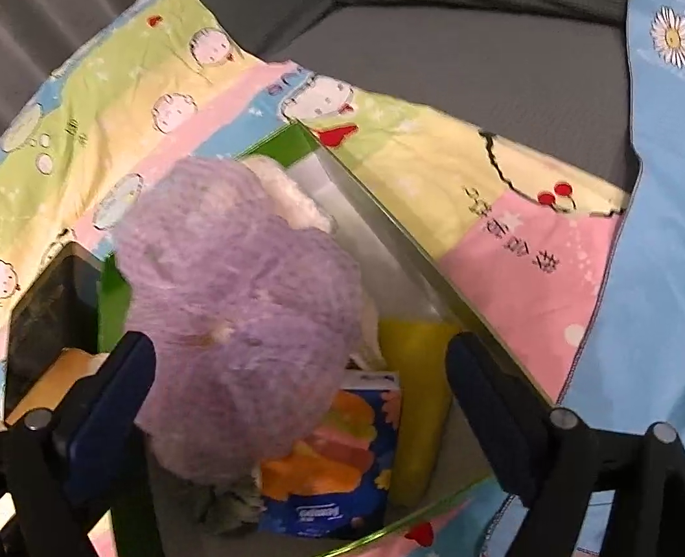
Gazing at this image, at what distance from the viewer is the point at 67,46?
2.418 feet

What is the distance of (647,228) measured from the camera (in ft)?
0.634

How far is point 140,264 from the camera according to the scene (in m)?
0.146

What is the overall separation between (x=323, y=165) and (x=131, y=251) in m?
0.201

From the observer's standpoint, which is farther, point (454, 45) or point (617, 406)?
point (454, 45)

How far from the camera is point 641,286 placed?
18.8 centimetres

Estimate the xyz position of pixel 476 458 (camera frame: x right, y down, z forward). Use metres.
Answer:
(0.063, 0.085, 0.165)

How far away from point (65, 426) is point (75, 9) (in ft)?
3.760

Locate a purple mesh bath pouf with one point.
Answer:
(238,310)

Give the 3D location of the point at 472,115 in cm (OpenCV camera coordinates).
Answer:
(12.3, -14.5, 33.0)

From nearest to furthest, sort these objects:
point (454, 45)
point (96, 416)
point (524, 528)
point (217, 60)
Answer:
point (524, 528), point (96, 416), point (454, 45), point (217, 60)

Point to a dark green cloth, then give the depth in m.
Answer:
[225,505], 0.176 m

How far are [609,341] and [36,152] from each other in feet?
2.516

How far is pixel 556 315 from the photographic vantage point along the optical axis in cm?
20.4

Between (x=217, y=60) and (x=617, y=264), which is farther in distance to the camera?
(x=217, y=60)

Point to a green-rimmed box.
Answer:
[303,145]

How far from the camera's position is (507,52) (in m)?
0.361

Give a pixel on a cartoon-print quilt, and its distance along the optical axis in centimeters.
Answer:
[96,96], 49.9 centimeters

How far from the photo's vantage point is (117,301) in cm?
27.3

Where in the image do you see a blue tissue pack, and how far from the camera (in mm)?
[336, 479], 136 mm

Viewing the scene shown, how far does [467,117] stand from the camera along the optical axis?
33.0cm

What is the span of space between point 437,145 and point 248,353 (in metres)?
0.255

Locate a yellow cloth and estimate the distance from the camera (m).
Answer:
[417,388], 0.177 m
